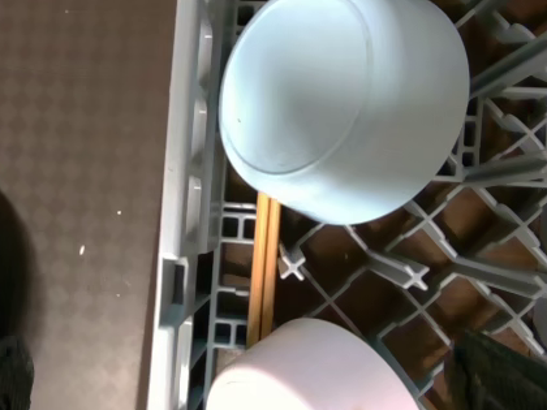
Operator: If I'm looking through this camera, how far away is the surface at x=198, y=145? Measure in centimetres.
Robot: 21.1 cm
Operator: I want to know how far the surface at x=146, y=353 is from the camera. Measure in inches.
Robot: 10.8 in
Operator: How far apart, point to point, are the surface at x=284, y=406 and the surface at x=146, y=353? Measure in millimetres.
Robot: 135 mm
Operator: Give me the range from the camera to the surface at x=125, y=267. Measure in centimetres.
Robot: 27.7 cm
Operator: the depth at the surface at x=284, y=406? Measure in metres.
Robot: 0.174 m
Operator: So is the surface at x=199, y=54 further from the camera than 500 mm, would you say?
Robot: no
